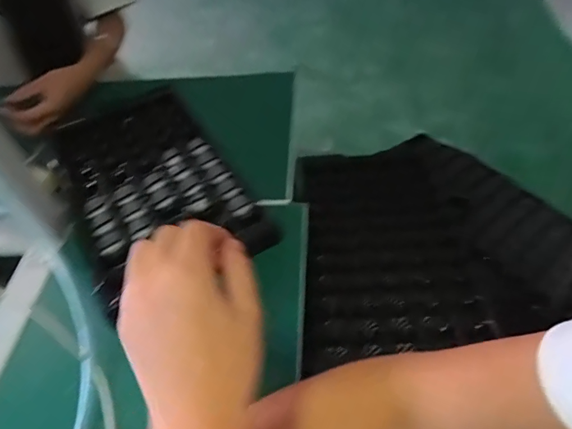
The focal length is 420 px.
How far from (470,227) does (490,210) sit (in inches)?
2.39

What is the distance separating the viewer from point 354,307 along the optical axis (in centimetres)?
50.4

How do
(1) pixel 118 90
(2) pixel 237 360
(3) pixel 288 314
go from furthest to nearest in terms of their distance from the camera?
1. (1) pixel 118 90
2. (3) pixel 288 314
3. (2) pixel 237 360

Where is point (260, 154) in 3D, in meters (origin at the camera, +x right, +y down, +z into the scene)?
(-0.046, -0.109, 0.769)

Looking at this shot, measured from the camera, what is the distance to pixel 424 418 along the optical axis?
1.038ft

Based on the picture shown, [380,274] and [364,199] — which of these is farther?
[364,199]

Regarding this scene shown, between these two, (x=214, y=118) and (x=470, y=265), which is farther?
(x=214, y=118)

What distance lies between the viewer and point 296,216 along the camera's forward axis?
51.8 centimetres

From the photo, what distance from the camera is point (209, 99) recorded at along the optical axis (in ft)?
2.440

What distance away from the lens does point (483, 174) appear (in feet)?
2.431

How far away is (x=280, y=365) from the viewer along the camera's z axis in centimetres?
43.1

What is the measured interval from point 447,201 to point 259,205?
0.295 m

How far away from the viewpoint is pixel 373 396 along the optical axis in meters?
0.329

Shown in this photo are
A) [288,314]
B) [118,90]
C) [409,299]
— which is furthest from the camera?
[118,90]

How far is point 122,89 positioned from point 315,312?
568 millimetres

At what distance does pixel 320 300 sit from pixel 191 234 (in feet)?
0.921

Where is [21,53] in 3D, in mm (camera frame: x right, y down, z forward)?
(-520, -315, 832)

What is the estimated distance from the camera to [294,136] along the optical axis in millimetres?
1802

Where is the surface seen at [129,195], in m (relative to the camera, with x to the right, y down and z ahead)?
(-0.198, -0.024, 0.537)

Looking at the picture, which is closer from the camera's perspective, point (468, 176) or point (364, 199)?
point (364, 199)

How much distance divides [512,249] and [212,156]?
1.554 ft

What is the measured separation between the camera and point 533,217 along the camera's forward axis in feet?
2.260

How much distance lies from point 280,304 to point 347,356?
0.095 metres
